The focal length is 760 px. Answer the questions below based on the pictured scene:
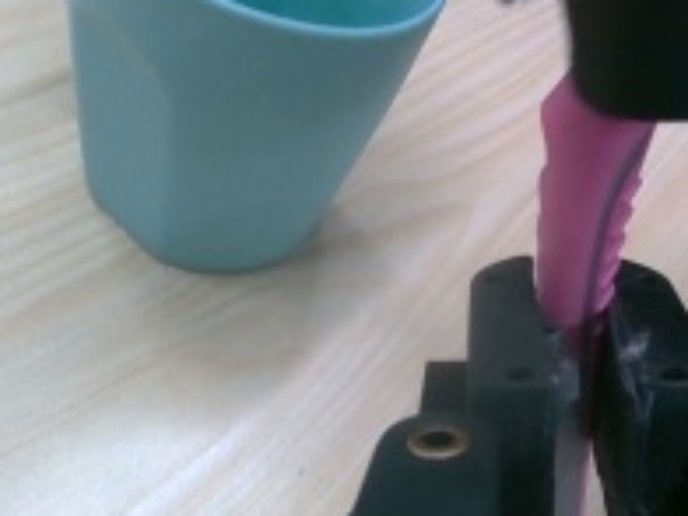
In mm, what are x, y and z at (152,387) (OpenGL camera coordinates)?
(-50, -35, -216)

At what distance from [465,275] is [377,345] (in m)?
0.05

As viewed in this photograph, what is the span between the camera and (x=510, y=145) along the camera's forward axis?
1.054 feet

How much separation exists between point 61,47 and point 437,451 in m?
0.25

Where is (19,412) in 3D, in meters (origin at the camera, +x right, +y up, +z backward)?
(-0.078, -0.038, -0.203)

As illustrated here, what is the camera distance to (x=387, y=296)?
256 millimetres

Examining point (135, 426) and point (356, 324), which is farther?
point (356, 324)

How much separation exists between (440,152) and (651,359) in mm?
235

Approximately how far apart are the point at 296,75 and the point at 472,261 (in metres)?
0.12

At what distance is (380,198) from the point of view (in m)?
0.28

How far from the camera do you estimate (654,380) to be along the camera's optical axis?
0.07 metres

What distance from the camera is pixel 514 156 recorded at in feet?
1.04

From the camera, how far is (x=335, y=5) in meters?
0.23

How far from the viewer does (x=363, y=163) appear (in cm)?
28.8

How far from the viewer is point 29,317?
0.22 metres

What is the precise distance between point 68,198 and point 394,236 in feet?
0.34

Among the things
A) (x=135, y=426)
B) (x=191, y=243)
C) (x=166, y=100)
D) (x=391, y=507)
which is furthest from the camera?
(x=191, y=243)

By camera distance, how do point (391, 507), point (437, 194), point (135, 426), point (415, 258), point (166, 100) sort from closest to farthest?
point (391, 507) < point (166, 100) < point (135, 426) < point (415, 258) < point (437, 194)

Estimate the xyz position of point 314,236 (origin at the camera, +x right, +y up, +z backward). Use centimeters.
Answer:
(-0.9, 0.7, -26.2)

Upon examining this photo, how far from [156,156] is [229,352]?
6.0cm

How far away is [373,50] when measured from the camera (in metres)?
0.17

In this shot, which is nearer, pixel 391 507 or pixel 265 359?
pixel 391 507
